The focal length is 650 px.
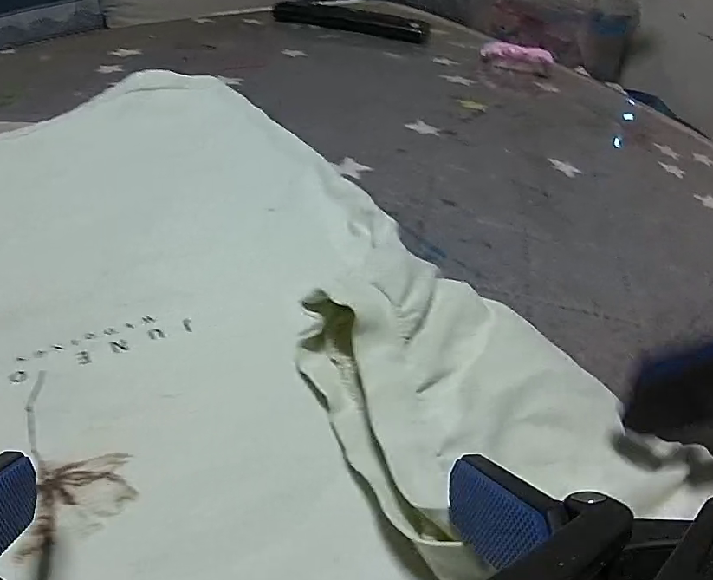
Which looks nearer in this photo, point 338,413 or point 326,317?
point 338,413

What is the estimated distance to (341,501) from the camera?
174 mm

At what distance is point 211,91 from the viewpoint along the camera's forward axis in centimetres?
40.0

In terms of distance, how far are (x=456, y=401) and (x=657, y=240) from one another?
0.21m

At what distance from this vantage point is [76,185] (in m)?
0.30

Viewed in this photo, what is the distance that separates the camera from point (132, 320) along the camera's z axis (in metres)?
0.23

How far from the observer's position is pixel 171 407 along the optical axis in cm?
19.5

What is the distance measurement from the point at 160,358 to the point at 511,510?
5.37 inches

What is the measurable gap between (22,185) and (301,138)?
0.17m

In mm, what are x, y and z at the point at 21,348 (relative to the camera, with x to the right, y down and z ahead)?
(-119, 21, 206)

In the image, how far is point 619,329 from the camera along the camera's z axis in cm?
26.3

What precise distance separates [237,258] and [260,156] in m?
0.09

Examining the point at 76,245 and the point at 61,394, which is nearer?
the point at 61,394

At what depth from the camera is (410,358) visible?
21.0cm

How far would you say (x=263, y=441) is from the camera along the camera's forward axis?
0.618 feet

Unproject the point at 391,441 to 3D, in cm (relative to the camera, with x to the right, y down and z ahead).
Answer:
(1.1, 4.3, 18.2)

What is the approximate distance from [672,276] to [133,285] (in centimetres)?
25.9

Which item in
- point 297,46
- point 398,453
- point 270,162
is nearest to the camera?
point 398,453

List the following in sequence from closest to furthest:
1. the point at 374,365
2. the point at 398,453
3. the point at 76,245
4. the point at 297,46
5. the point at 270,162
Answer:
the point at 398,453
the point at 374,365
the point at 76,245
the point at 270,162
the point at 297,46

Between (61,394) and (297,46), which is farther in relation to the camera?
(297,46)

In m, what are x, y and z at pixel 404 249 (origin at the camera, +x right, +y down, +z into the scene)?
(0.020, -0.017, 0.273)

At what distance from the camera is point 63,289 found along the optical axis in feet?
0.78

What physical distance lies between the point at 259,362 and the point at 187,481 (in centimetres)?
5.4
